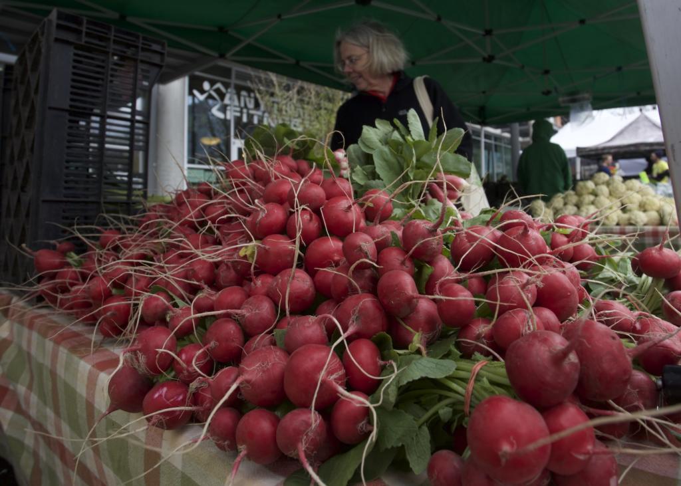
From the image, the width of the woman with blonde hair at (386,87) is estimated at 0.45 meters.
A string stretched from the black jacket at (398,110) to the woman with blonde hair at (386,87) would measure 0.12 meters.
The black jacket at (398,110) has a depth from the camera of 1.87 meters.
